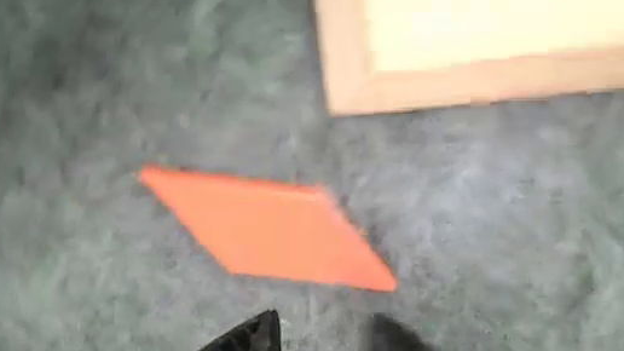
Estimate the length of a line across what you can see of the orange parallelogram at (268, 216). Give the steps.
Actual size ≈ 2.8 cm
Edge pixels: (262, 276), (273, 182)
Size in the image = √((273 - 262)² + (276 - 182)²) = 95 px
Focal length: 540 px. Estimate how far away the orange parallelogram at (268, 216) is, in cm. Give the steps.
Distance = focal length · actual size / size in the image = 540 · 2.8 / 95 = 15.9 cm
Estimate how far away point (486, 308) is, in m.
0.169
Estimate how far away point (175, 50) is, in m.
0.140
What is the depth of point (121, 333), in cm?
17.0
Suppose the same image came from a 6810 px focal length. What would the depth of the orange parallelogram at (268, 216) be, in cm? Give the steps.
Distance = focal length · actual size / size in the image = 6810 · 2.8 / 95 = 200.7 cm
